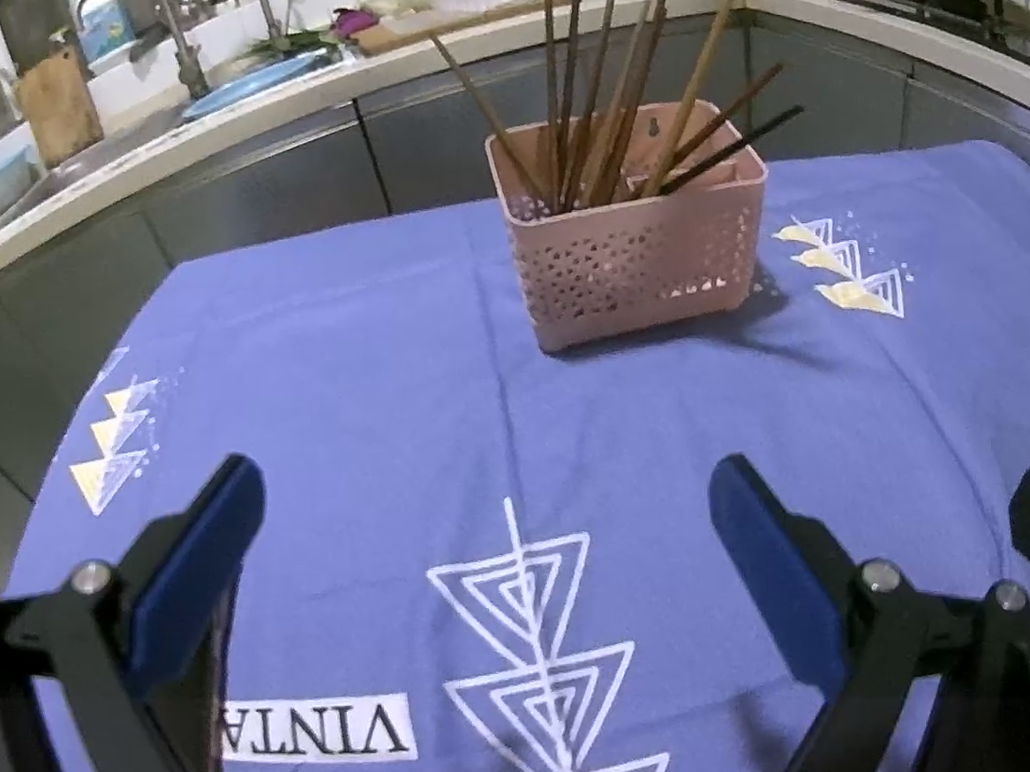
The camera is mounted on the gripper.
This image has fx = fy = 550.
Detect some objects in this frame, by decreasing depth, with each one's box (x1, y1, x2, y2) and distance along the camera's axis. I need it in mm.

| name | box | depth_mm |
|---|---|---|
| wooden cutting board | [16, 49, 103, 168] | 911 |
| blue plastic basin | [182, 48, 331, 122] | 885 |
| wooden chopstick | [586, 3, 651, 204] | 321 |
| pink plastic basket | [486, 103, 767, 352] | 314 |

